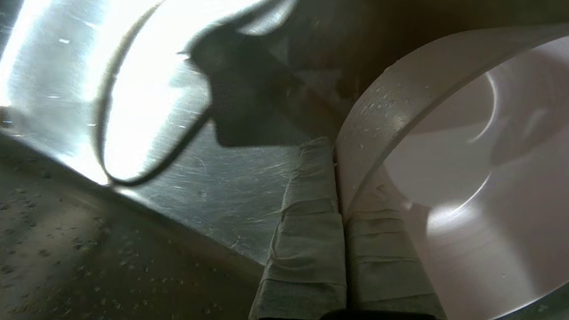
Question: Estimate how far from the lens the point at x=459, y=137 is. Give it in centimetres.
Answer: Looks like 18 cm.

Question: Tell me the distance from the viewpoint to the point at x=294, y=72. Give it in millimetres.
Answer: Somewhere near 154 mm.

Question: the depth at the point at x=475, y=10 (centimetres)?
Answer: Roughly 14 cm from the viewpoint.

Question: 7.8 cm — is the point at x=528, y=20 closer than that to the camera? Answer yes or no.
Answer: No

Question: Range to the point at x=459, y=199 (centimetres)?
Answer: Its depth is about 19 cm.

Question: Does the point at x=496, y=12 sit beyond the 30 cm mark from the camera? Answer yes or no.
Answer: No

